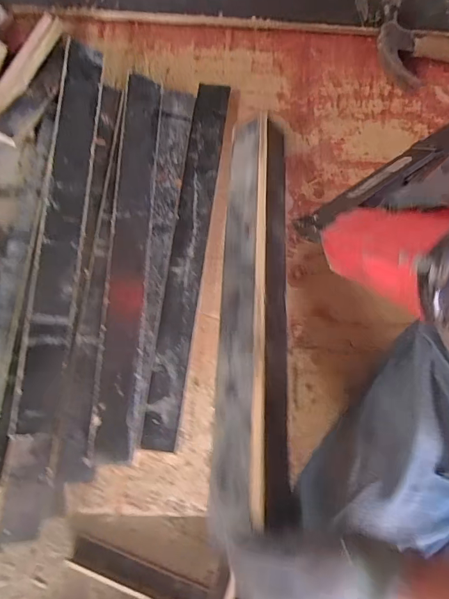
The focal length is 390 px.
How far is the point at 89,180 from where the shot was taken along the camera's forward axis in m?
0.514

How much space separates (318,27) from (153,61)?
0.847 ft

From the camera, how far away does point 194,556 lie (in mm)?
1107

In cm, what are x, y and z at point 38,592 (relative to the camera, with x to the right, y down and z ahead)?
(-47.3, 74.9, 106.9)

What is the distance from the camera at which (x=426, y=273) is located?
30.1 centimetres

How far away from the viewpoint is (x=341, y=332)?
0.522 m

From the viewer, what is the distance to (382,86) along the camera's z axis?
0.583 meters

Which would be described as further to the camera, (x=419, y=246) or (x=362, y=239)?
(x=362, y=239)

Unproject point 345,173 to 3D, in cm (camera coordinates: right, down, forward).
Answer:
(17.5, -18.2, 55.4)

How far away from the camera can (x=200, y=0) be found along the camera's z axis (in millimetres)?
607

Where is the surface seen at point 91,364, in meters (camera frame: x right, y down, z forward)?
(-0.156, 0.076, 0.478)

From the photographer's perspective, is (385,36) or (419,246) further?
(385,36)

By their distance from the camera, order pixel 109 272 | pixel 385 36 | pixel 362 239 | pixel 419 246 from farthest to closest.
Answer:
1. pixel 385 36
2. pixel 109 272
3. pixel 362 239
4. pixel 419 246

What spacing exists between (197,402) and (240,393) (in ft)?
0.442

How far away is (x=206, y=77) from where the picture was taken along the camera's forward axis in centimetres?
57.9

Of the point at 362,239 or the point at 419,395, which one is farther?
the point at 419,395

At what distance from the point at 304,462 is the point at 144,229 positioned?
35.9cm

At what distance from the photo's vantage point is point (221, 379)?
0.420 metres

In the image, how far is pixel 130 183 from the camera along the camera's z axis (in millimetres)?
526

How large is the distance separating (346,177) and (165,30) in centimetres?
36.1

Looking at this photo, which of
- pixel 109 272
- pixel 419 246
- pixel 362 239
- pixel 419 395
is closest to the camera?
pixel 419 246

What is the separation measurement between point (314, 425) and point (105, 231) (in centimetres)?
36.0

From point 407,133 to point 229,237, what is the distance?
329 mm
